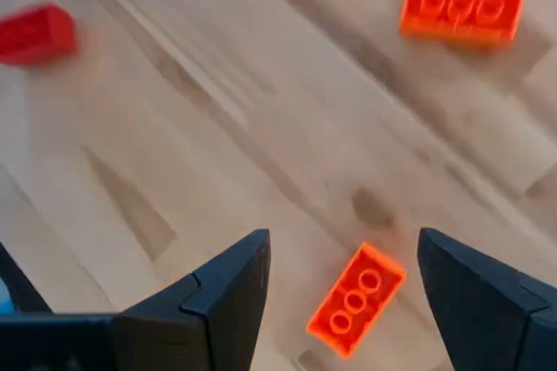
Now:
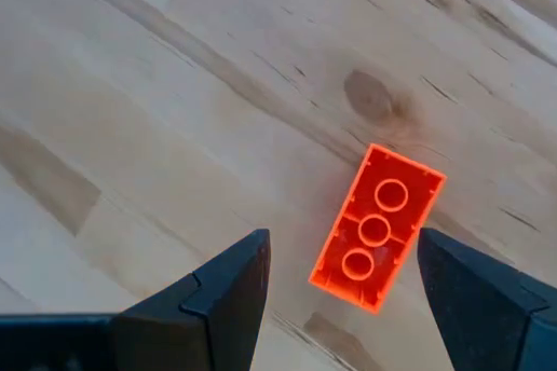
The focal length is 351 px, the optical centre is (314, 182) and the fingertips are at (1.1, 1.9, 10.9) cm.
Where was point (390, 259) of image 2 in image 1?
[362, 323]
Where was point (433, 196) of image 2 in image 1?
[396, 287]
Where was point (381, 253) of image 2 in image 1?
[356, 319]
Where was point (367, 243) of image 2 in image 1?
[349, 309]
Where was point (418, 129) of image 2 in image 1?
[397, 238]
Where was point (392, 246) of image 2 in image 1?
[364, 315]
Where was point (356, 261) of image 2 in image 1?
[340, 321]
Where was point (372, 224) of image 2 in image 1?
[354, 298]
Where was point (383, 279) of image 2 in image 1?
[356, 336]
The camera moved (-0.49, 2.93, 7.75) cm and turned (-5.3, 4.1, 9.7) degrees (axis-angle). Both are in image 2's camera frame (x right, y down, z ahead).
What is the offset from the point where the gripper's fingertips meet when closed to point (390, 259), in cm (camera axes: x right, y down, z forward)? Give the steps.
In image 1: (362, 323)
Lens distortion: small
With the camera's turn undone = (362, 323) rotated by (5.3, -4.1, -9.7) degrees = (355, 278)
Parallax in x = 355 - 390 = -35 px
Pixels from centre = 355 - 314 = 41 px
Depth = (focal length * move right - pixels from centre * move ahead) / parallax = (351 * (-0.49) - 41 * 7.75) / (-35) = (-171.99 - 317.75) / (-35) = -489.74 / (-35) = 14.0 cm
Right of the camera = (x - centre x) * depth / focal length = (390 - 314) * 14.0 / 351 = 3.0 cm
Down from the camera = (y - centre y) * depth / focal length = (259 - 182) * 14.0 / 351 = 3.1 cm
Offset = (right, down, depth) - fingertips = (3.0, 3.1, 14.0) - (1.1, 1.9, 10.9) = (1.9, 1.2, 3.1) cm
Between the fingers? no
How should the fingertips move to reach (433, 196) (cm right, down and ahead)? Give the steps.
In image 1: (396, 287)
Lens distortion: small
With the camera's turn undone = (396, 287) rotated by (5.3, -4.1, -9.7) degrees = (382, 239)
Parallax in x = 382 - 433 = -51 px
Pixels from centre = 382 - 314 = 68 px
Depth = (focal length * move right - pixels from centre * move ahead) / parallax = (351 * (-0.49) - 68 * 7.75) / (-51) = (-171.99 - 527) / (-51) = -698.99 / (-51) = 13.7 cm
Right of the camera = (x - centre x) * depth / focal length = (433 - 314) * 13.7 / 351 = 4.6 cm
Down from the camera = (y - centre y) * depth / focal length = (196 - 182) * 13.7 / 351 = 0.5 cm
Offset = (right, down, depth) - fingertips = (4.6, 0.5, 13.7) - (1.1, 1.9, 10.9) = (3.5, -1.4, 2.8) cm
Between the fingers? no
